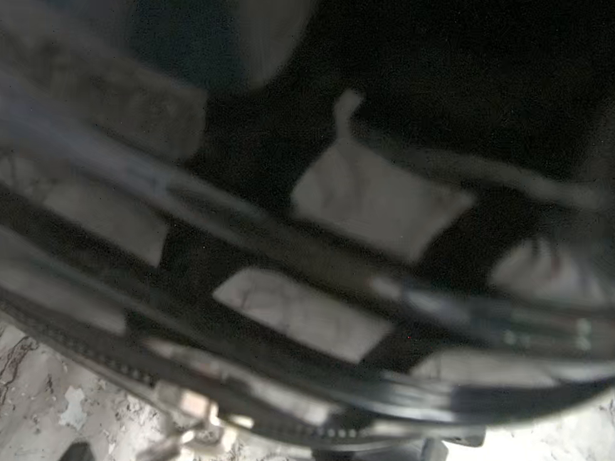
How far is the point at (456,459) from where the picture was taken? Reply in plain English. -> In this image, the depth of the point at (456,459) is roughly 23.6 cm.
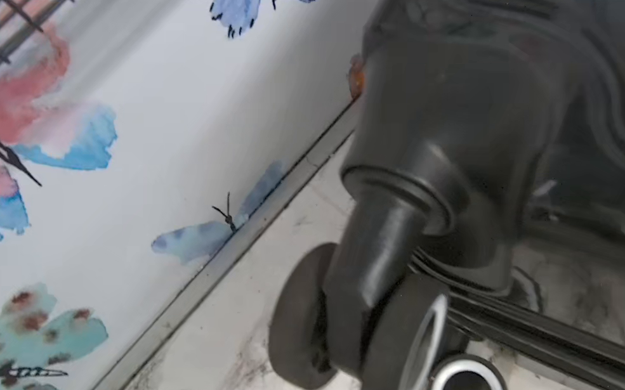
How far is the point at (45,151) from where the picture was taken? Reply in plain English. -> In this image, the depth of the point at (45,151) is roughly 31.3 cm.
